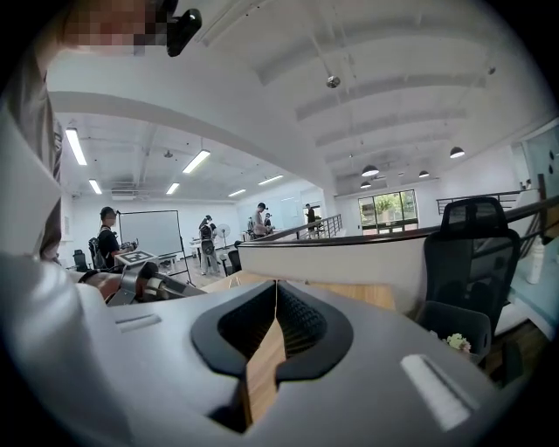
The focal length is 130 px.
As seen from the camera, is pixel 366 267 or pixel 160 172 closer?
pixel 366 267

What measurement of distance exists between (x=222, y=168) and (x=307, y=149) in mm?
3329

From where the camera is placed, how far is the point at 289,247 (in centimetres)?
94.2

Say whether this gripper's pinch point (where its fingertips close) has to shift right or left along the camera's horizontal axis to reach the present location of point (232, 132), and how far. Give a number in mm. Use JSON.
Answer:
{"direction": "left", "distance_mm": 490}

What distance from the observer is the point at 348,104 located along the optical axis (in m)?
2.34

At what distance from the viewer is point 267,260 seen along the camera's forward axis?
105.8 centimetres

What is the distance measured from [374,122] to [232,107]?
412.2 centimetres

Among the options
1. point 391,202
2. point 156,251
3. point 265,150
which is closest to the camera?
point 265,150

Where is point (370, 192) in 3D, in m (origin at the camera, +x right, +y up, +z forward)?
(4.407, 1.305, 5.514)

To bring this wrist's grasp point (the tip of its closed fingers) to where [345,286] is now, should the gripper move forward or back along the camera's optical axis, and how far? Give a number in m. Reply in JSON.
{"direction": "forward", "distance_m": 0.564}

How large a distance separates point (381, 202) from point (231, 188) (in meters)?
7.36

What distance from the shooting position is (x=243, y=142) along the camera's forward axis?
1.44 meters

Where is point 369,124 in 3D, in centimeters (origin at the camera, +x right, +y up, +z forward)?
(274.6, 290.0, 302.9)

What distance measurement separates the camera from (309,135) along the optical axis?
11.854 feet

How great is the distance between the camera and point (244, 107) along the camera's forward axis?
55.11 inches

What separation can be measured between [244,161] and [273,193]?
2059 mm

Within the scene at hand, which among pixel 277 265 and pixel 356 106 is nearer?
pixel 277 265

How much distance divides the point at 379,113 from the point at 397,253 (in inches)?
167.78

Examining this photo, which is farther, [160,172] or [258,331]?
[160,172]

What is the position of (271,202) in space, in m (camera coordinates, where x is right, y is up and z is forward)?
(-0.343, 0.828, 6.132)

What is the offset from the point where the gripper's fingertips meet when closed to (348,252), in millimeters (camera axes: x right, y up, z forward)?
(421, -141, 606)

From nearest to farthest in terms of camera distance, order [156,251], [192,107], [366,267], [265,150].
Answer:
[366,267]
[192,107]
[265,150]
[156,251]

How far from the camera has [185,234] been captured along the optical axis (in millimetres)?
5287

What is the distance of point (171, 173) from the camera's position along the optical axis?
13.529 ft

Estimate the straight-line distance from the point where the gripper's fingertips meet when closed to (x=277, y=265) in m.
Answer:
0.95

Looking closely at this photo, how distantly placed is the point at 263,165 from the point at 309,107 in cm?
300.4

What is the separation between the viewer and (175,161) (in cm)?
350.4
